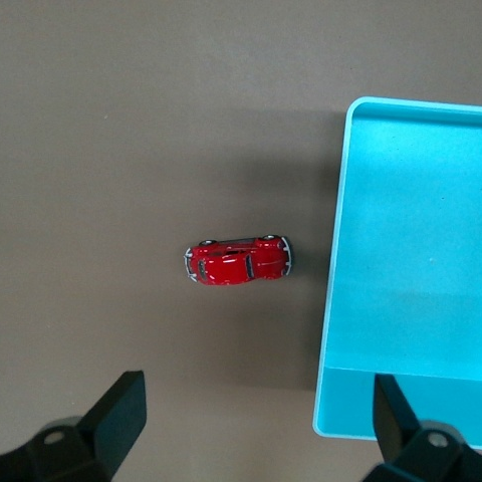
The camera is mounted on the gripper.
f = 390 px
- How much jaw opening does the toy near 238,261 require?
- roughly 46mm
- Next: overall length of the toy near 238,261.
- roughly 118mm
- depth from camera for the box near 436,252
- roughly 424mm
